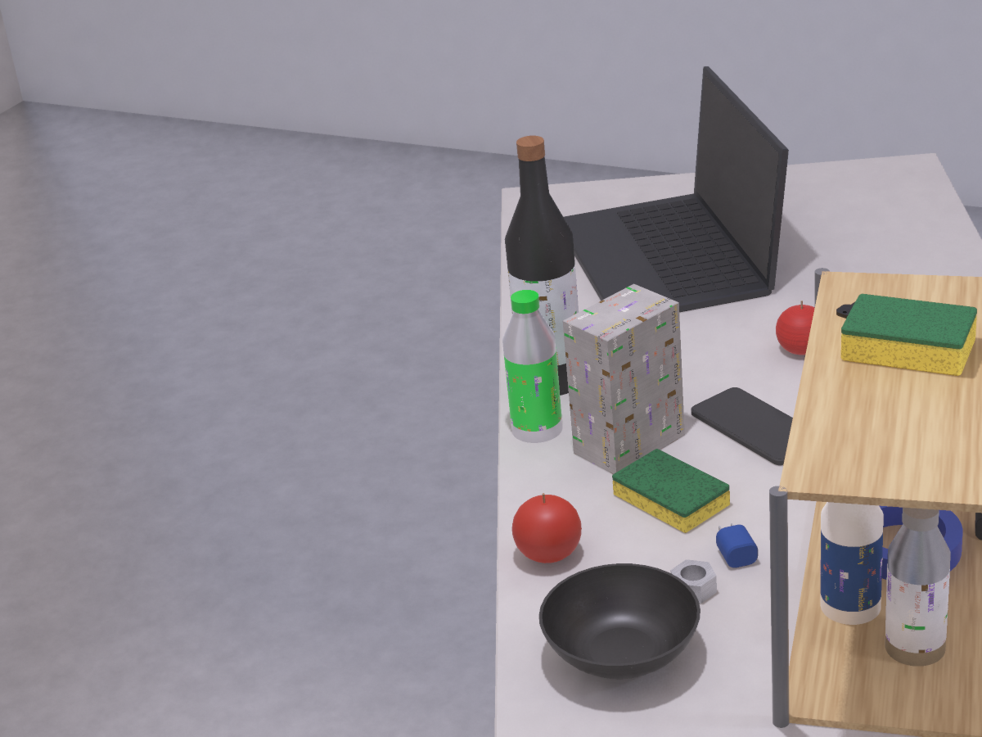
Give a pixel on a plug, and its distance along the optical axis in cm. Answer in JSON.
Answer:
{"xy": [736, 545], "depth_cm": 164.1}

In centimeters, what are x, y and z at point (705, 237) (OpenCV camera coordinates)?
(28.3, -17.3, 224.4)

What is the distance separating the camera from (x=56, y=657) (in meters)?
3.149

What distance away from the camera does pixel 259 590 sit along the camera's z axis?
326.9 centimetres

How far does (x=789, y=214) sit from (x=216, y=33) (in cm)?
326.9

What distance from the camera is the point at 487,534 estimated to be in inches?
132.08

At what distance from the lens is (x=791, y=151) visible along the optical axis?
14.903 feet

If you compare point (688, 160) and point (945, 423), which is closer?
point (945, 423)

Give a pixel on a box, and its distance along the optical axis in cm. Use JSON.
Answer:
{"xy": [624, 377], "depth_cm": 176.2}

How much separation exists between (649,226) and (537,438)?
1.692ft

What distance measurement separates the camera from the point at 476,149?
16.396 feet

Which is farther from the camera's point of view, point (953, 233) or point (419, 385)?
point (419, 385)

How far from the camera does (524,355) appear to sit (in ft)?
5.984

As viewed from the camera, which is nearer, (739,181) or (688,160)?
(739,181)

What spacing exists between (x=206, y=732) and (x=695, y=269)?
1.309m

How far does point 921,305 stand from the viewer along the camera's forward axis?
59.40 inches

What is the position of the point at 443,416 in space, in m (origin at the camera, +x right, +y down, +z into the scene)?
(-0.103, 0.105, 3.749)

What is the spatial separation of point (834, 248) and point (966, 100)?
2235mm

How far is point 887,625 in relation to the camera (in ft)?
4.932
